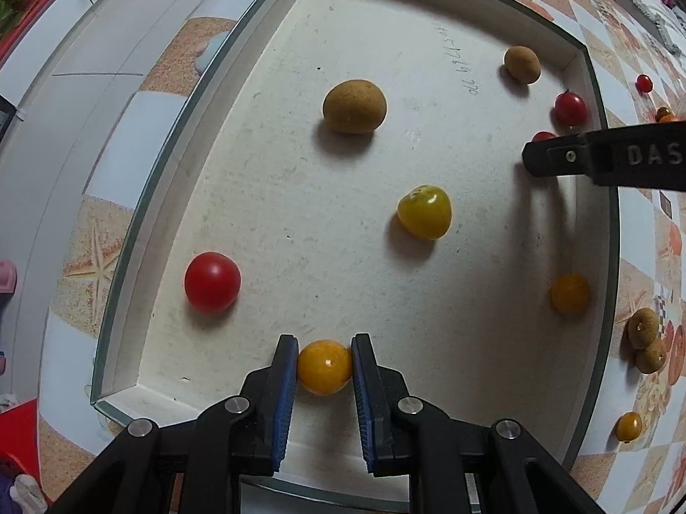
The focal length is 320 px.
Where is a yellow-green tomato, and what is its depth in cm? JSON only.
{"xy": [425, 212], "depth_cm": 12.0}
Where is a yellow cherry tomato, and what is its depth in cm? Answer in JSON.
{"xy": [324, 367], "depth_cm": 10.5}
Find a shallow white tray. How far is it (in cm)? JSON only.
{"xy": [240, 31], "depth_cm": 11.8}
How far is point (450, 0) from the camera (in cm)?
15.5
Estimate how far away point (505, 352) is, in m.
0.132
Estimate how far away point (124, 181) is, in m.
0.135
